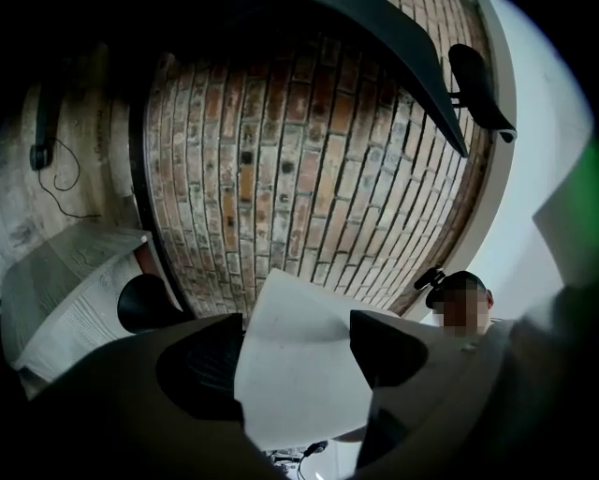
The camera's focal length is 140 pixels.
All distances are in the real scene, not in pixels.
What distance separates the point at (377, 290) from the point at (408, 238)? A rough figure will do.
Somewhere around 30 cm.
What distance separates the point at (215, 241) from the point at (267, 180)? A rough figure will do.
Somewhere around 30 cm.
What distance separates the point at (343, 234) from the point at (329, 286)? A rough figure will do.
Somewhere around 26 cm.
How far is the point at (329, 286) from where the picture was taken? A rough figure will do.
61 cm, roughly.
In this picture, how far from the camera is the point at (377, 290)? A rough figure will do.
Approximately 64 cm.
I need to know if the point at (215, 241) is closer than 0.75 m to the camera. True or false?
true
